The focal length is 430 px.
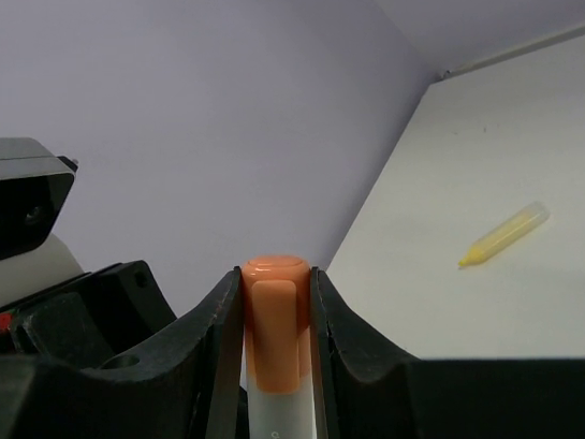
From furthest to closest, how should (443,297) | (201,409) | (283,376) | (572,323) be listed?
(443,297) → (572,323) → (283,376) → (201,409)

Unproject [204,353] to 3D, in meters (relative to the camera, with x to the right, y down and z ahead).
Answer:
(-0.017, 0.026, 0.083)

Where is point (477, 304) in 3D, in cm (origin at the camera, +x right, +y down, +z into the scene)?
(18.5, 8.5, 42.2)

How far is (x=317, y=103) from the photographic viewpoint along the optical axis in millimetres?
676

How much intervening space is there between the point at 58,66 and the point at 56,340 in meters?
0.490

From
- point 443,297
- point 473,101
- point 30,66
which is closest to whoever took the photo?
point 443,297

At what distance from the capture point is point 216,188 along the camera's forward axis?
0.614 metres

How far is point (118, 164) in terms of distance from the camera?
0.557 meters

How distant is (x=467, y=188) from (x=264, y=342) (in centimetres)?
46.2

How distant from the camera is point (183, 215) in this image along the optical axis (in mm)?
596

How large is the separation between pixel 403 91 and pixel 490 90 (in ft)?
0.547

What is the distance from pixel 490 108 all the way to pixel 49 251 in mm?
582

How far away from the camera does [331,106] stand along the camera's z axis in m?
0.687

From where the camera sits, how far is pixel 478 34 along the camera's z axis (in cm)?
66.6

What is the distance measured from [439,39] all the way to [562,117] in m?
0.307

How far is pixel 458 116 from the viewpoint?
63.6 centimetres

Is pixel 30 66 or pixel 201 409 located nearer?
pixel 201 409

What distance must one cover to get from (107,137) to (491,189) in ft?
1.579

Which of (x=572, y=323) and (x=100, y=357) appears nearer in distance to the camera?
(x=100, y=357)

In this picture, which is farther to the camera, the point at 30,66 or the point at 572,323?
the point at 30,66

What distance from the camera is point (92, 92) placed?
539mm

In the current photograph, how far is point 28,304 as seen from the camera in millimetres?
146

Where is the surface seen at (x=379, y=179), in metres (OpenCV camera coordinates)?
(0.145, -0.066, 0.711)
